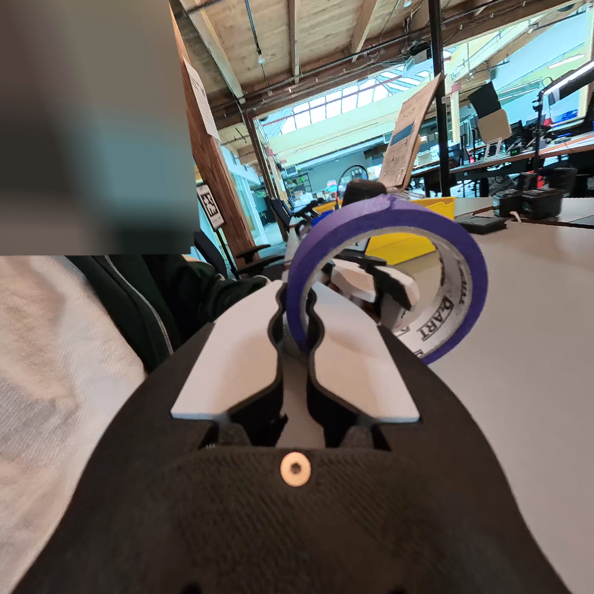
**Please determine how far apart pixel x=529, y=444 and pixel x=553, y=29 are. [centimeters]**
828.7 centimeters.

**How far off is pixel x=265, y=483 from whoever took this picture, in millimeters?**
48 millimeters.

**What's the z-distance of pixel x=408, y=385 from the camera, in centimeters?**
7.3 centimeters.

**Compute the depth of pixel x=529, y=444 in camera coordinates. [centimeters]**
16.8 centimeters.

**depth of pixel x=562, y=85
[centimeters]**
151.6 centimeters.

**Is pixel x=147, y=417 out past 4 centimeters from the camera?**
Yes.

